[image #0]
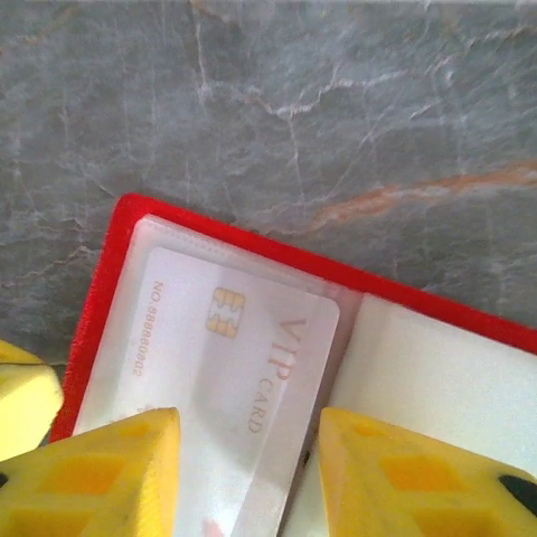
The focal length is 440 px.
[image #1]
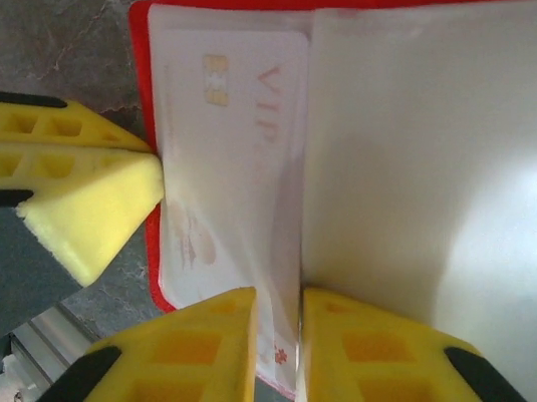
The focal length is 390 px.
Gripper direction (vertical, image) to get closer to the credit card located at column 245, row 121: up.
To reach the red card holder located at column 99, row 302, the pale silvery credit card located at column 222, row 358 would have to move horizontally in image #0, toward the left.
